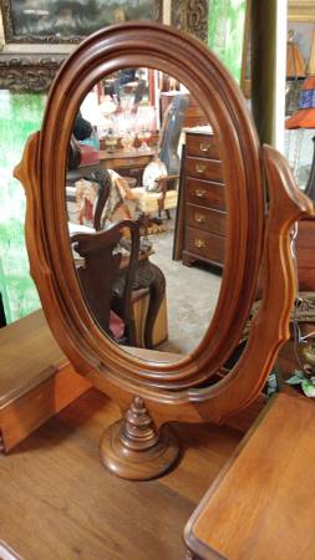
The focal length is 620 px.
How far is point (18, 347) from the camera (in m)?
1.313
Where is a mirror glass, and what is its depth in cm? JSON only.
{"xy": [156, 207], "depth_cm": 105.4}
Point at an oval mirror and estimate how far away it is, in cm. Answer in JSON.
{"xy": [158, 235], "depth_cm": 106.8}
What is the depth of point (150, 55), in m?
0.890
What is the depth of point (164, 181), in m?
1.025
